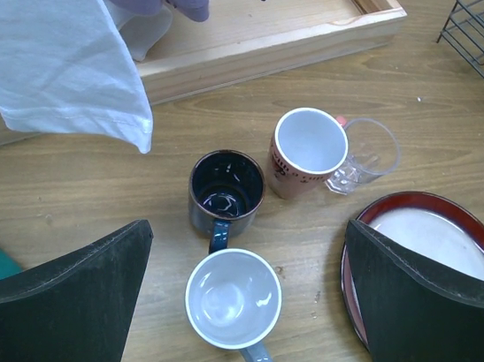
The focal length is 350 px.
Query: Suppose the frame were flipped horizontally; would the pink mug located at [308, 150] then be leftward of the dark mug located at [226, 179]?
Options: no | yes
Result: yes
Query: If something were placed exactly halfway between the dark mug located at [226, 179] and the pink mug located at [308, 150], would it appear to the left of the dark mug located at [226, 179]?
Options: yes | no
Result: no
